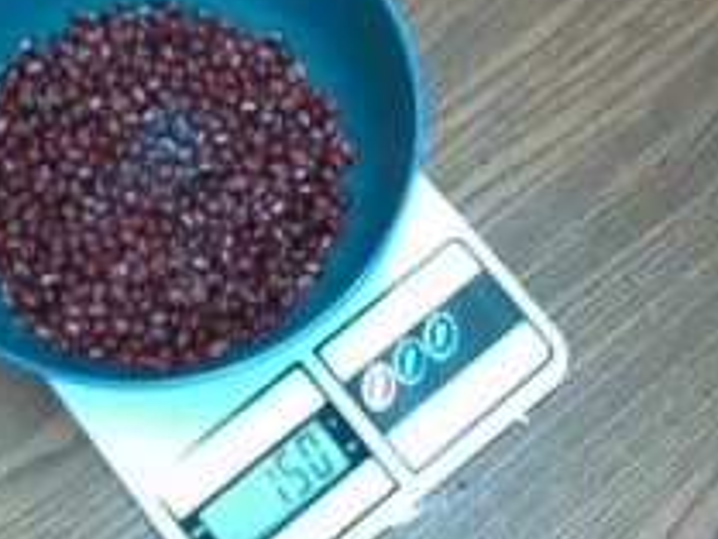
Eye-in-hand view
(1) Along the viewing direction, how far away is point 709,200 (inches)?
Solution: Approx. 17.5 inches.
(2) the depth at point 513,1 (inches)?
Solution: Approx. 18.3 inches.
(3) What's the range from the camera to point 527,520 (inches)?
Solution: Approx. 16.0 inches.
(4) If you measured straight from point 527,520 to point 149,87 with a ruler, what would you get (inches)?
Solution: Approx. 8.0 inches.
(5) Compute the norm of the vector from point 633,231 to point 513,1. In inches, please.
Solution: Approx. 4.2 inches.
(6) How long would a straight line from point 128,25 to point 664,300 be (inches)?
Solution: Approx. 8.7 inches.
